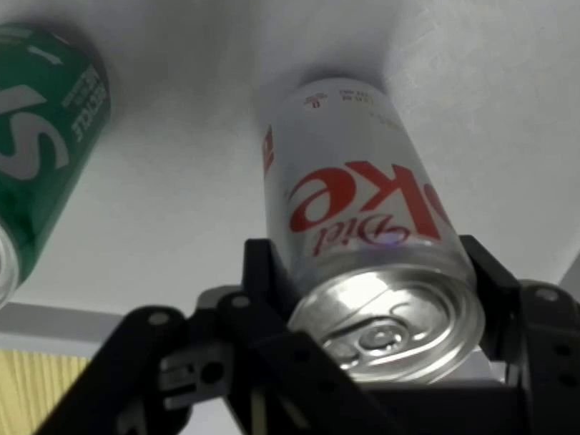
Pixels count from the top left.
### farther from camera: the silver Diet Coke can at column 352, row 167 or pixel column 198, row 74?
pixel column 198, row 74

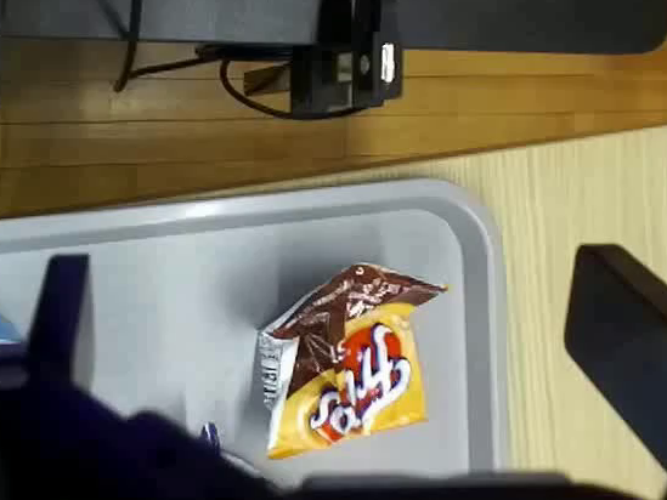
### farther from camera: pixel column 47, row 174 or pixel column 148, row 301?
pixel column 47, row 174

